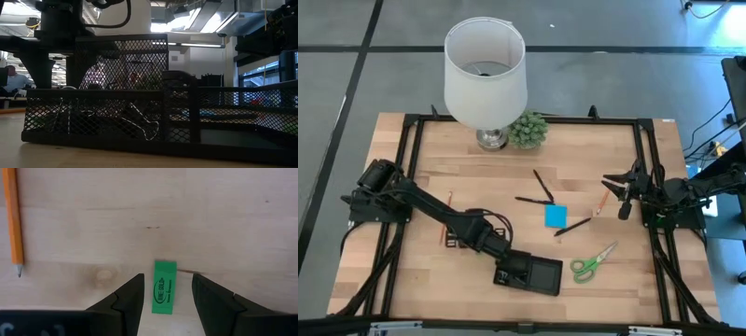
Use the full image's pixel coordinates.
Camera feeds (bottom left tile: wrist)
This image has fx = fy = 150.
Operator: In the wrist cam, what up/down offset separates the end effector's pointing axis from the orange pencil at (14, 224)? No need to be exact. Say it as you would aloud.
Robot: thirty-five millimetres up
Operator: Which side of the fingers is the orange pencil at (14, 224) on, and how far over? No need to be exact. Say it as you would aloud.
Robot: one hundred twenty-seven millimetres left
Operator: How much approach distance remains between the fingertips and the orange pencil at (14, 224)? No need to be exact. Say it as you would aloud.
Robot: thirty-two millimetres
